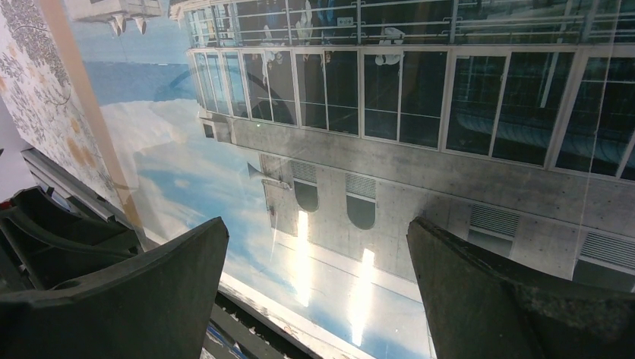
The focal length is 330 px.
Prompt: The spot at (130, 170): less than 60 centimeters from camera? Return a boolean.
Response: true

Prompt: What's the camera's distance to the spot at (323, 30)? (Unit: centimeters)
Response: 13.9 centimeters

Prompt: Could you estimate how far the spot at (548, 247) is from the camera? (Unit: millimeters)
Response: 119 millimeters

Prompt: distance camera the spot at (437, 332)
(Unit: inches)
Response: 4.4 inches

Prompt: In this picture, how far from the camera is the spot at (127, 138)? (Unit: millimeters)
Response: 302 millimeters

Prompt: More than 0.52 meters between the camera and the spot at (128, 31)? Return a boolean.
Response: false

